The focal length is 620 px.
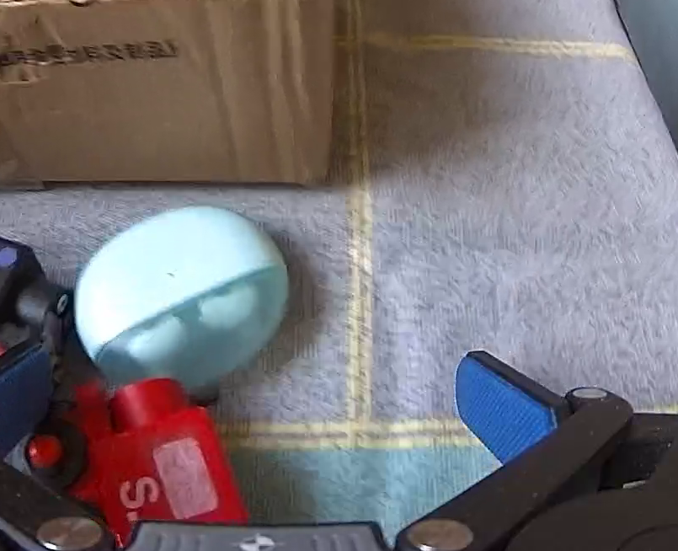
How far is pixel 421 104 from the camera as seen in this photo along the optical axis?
0.220 m

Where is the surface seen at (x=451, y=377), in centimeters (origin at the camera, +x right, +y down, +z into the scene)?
(3.1, 2.8, 17.1)

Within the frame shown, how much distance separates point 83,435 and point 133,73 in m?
0.091

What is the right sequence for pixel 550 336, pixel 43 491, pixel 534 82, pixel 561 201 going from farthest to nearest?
pixel 534 82, pixel 561 201, pixel 550 336, pixel 43 491

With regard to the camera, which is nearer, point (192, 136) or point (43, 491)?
point (43, 491)

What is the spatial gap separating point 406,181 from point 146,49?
3.75 inches

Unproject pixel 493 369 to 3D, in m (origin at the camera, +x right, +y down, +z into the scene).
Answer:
(0.031, 0.019, 0.121)

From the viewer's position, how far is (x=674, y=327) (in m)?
0.179

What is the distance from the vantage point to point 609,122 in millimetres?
219

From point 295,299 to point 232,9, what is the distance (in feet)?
0.277

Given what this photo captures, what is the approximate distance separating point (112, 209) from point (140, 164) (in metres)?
0.020

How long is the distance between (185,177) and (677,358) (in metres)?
0.164

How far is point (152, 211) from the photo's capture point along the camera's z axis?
0.631 feet

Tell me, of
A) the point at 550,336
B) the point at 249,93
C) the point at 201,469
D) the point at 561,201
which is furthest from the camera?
the point at 561,201

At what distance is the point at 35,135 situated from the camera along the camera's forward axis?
168mm

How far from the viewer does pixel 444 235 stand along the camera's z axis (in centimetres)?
19.3

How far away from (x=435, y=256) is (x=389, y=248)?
14mm

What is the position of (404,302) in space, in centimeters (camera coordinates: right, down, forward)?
(1.9, 0.8, 18.2)

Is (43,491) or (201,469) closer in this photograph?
(43,491)

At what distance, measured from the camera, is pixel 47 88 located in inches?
5.97

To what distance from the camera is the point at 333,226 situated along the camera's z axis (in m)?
0.194

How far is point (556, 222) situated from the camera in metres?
0.196

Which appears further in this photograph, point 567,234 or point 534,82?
point 534,82
